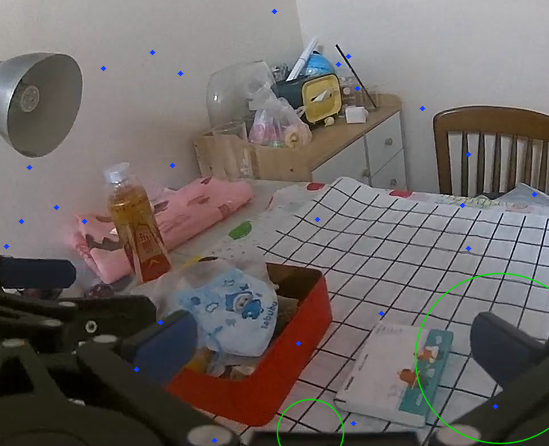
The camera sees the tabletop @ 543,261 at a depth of 48cm.
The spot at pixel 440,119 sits 121cm from the camera.
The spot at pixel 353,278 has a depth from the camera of 56cm.
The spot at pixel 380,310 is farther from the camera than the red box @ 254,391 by 13cm.
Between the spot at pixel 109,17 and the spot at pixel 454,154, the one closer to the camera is the spot at pixel 109,17.
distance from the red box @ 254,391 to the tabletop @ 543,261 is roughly 41cm
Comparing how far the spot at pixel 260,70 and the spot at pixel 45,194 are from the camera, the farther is the spot at pixel 260,70.
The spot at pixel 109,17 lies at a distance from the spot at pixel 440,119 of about 99cm.
